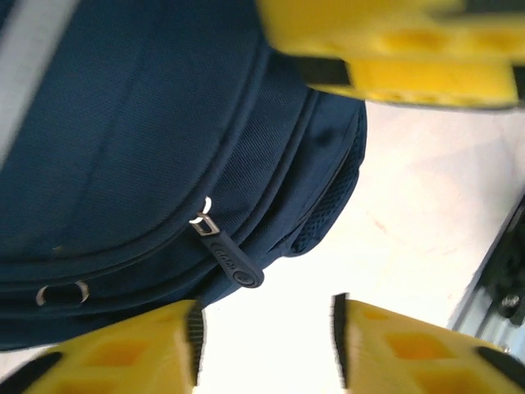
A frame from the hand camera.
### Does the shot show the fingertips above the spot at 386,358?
yes

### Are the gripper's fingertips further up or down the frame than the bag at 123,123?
down

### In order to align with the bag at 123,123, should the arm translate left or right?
left

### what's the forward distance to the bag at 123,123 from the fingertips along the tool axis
2.3 centimetres

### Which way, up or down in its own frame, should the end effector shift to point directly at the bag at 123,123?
up

